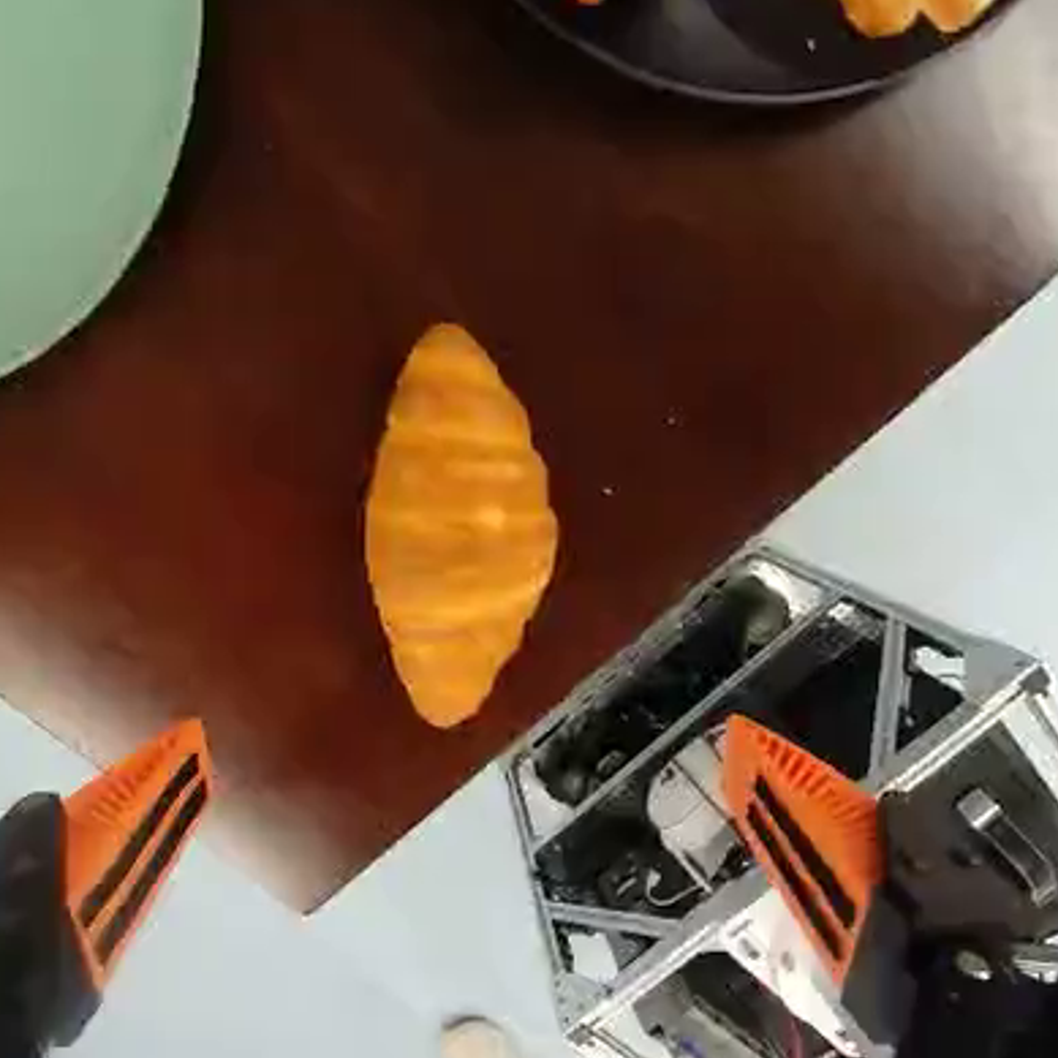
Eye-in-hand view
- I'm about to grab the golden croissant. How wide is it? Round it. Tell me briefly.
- That'd be about 7 cm.
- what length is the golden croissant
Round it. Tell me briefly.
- Probably 14 cm.
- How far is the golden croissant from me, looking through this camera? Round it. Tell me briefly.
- It's 21 cm away.
